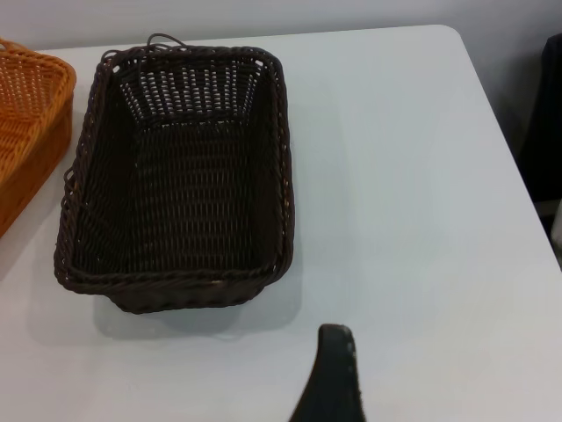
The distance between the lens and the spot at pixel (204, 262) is 20.7 inches.
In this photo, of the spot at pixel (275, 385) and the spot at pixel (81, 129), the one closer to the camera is the spot at pixel (275, 385).
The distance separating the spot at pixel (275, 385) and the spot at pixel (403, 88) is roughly 15.5 inches.
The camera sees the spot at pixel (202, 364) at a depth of 18.6 inches.
